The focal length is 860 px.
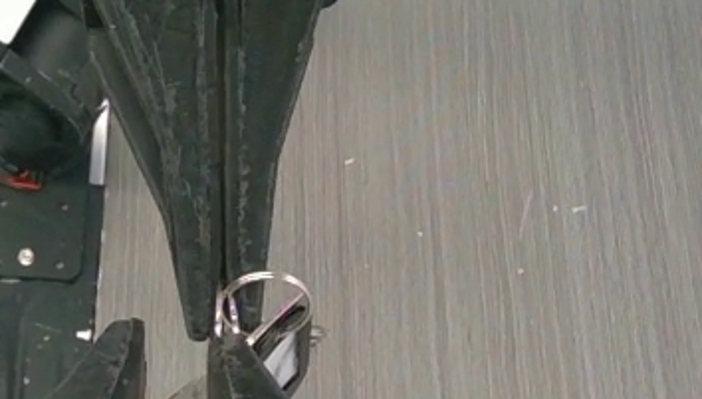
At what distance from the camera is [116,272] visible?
0.542 metres

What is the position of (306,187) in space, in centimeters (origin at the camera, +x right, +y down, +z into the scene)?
(-3.3, -0.8, 59.8)

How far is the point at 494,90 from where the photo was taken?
66.5 centimetres

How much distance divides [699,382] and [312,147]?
30.4 cm

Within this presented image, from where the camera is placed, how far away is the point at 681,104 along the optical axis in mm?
701

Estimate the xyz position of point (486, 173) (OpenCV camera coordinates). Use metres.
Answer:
(0.092, -0.017, 0.638)

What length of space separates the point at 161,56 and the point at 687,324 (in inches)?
22.18

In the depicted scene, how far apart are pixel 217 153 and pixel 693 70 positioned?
0.631m

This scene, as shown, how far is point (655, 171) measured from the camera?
673 mm

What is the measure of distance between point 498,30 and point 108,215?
32.8 cm

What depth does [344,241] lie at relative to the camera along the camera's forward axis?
1.941ft

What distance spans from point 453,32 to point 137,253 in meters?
0.293

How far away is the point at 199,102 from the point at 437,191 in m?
0.480

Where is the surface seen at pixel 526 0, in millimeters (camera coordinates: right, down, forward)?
(129, -151, 701)

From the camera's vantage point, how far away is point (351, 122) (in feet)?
2.051

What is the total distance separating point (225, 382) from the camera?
0.114m

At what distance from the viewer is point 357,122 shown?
62.6cm

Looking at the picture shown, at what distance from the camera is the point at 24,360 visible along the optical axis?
50.6cm
